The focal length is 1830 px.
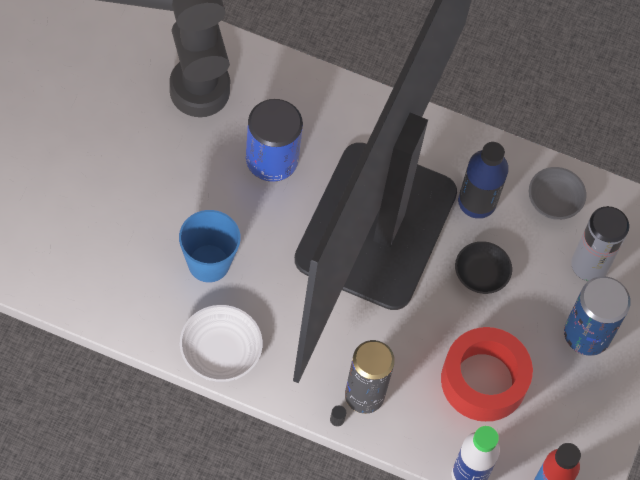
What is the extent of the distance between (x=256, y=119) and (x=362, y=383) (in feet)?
1.310

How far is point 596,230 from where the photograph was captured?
239.8cm

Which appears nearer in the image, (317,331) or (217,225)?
(317,331)

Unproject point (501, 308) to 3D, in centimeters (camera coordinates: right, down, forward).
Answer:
(24.7, 9.3, 248.8)

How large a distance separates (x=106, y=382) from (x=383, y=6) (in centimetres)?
95.4

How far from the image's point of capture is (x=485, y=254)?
2514 mm

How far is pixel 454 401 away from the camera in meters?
2.403

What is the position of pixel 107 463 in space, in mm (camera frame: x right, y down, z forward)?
(-370, 389, 3186)

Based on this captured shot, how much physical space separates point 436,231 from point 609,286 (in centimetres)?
26.8

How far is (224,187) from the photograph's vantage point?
253.8 cm

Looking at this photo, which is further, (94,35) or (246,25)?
(246,25)

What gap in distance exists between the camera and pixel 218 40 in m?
2.470

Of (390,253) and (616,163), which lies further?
(616,163)

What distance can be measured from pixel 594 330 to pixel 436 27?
470 millimetres

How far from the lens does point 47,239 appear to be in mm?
2486

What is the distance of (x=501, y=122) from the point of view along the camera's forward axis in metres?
3.533

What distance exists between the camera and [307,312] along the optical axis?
2.112 metres

